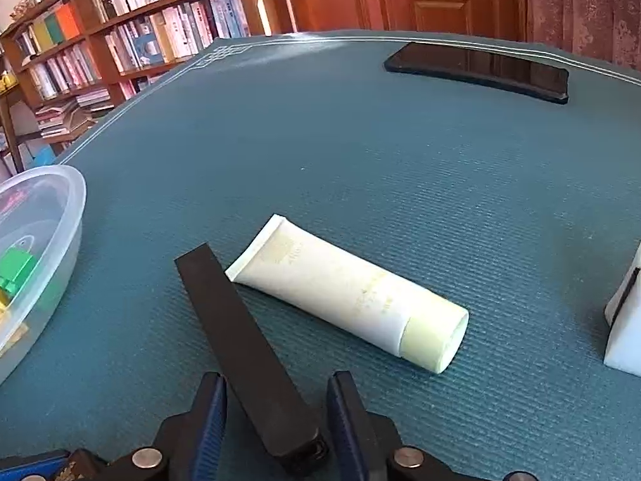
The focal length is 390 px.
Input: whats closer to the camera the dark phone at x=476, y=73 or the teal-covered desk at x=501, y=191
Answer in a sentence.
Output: That's the teal-covered desk.
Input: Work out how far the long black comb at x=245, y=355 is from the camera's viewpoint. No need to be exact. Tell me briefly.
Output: Approximately 12 cm.
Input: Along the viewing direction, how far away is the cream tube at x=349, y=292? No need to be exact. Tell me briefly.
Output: 13 cm or so.
